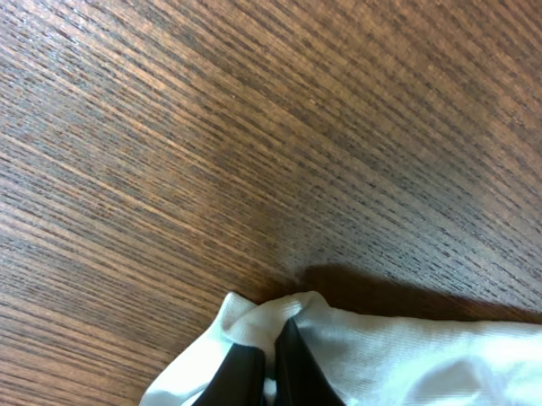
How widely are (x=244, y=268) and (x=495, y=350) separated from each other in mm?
83

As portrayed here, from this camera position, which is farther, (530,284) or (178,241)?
(530,284)

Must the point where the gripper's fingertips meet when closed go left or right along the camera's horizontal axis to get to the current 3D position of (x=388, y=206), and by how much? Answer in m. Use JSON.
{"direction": "right", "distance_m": 0.030}

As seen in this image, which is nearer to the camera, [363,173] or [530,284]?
[363,173]

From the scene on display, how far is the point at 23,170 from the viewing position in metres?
0.08

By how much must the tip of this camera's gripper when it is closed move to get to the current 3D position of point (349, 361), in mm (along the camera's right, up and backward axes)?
(22, -11, -8)

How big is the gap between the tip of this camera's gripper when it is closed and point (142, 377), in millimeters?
36

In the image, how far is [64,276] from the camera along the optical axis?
8.4cm

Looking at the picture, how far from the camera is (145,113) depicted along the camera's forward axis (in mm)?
76

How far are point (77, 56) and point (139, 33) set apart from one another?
1.3 cm

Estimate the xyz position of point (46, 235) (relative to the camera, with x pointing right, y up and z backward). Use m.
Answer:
(-0.049, -0.007, -0.081)

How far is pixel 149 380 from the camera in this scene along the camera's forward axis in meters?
0.10

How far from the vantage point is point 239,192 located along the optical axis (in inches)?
3.32

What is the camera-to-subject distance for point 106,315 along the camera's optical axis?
0.293ft

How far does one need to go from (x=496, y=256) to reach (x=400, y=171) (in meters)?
0.04

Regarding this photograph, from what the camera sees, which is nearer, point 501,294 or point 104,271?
point 104,271

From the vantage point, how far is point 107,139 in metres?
0.08

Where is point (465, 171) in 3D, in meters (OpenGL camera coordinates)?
(0.049, 0.008, -0.092)

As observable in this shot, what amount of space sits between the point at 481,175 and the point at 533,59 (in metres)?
0.03

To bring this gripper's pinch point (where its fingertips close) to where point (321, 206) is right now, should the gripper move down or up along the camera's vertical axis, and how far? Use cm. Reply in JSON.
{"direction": "up", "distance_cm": 3.3}

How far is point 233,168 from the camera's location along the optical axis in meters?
0.08

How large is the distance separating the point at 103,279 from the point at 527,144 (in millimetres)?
110

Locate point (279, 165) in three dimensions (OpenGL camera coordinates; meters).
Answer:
(0.002, 0.009, -0.084)

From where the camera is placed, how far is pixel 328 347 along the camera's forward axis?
10.0 centimetres

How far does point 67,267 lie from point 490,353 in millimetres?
122
